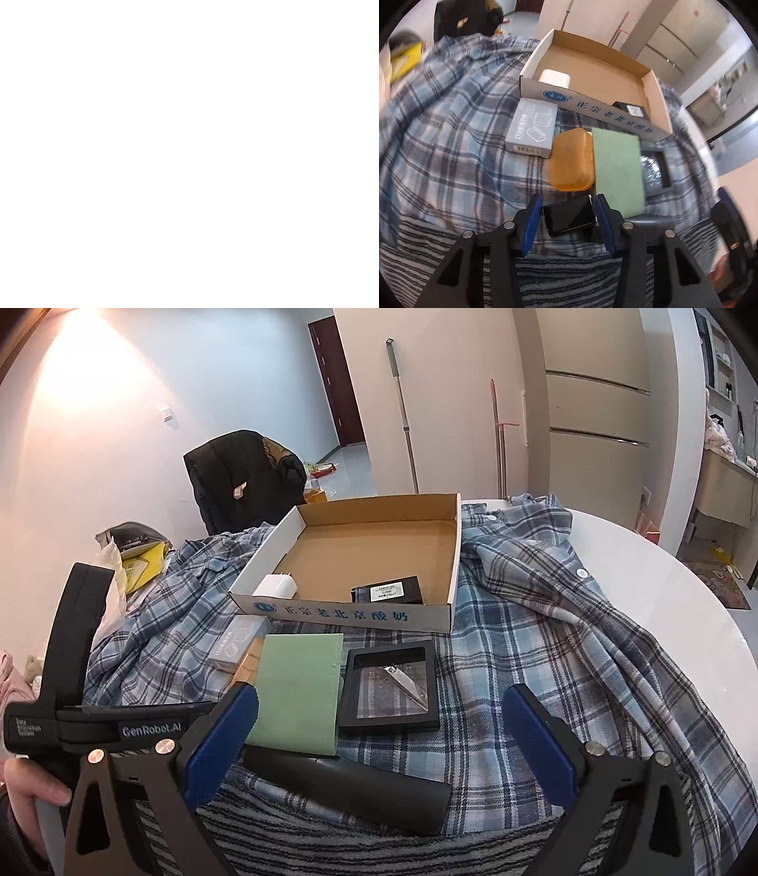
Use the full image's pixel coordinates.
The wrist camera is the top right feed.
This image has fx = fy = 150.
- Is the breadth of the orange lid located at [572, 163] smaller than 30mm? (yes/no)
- No.
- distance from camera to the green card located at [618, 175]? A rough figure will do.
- 14cm.
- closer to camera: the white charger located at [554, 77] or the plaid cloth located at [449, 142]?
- The plaid cloth.
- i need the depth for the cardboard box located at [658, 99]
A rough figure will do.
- 23cm.
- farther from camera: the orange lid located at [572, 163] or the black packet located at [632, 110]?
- The black packet.
